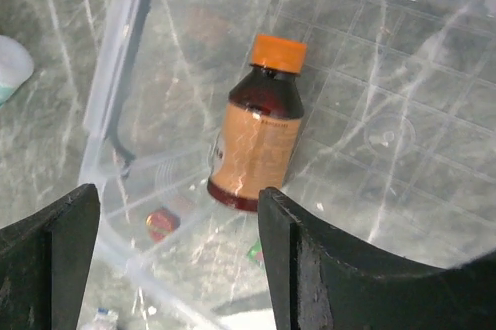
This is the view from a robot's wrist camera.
Question: Quick one: is the brown bottle under 0.71 inches wide?
Answer: no

Question: The length of the brown bottle is what? I need it in inches. Number only.
Answer: 3.8

Question: distance camera the brown bottle
I need it in inches. Number only.
Answer: 8.3

